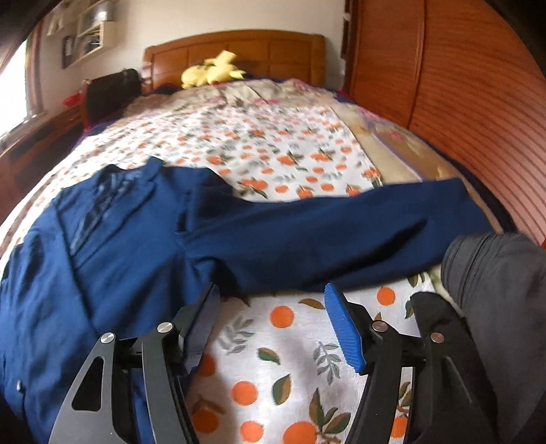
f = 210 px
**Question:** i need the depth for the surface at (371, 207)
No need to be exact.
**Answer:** around 24 cm

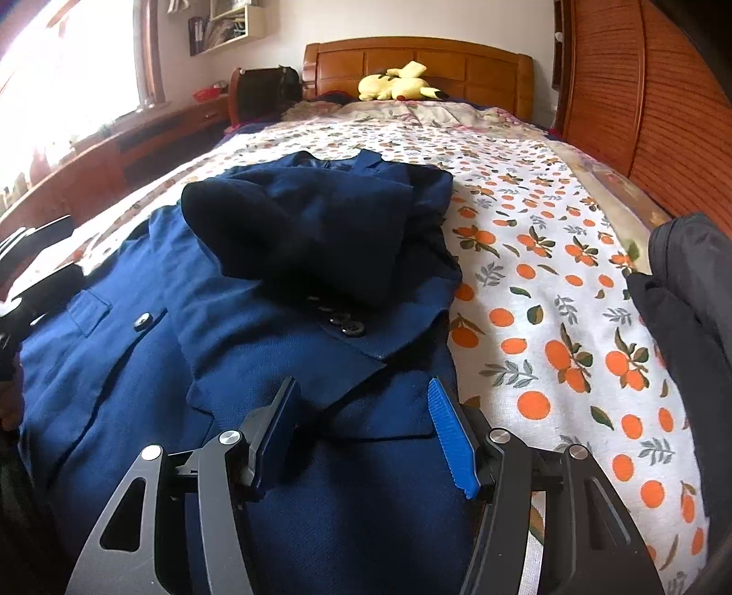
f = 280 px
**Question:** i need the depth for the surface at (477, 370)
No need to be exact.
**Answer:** around 16 cm

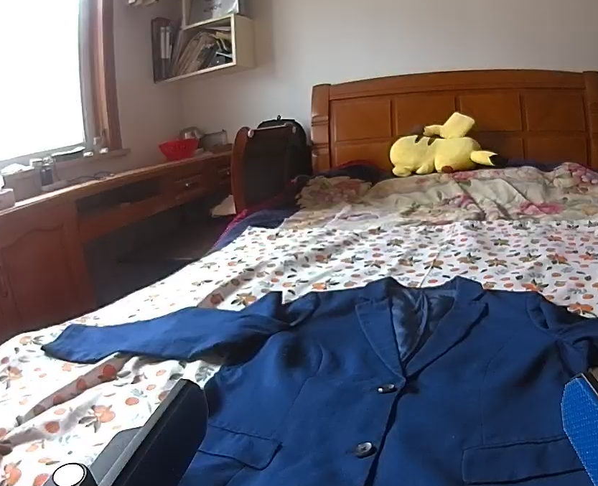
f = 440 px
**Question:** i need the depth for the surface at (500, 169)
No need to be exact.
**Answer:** around 167 cm

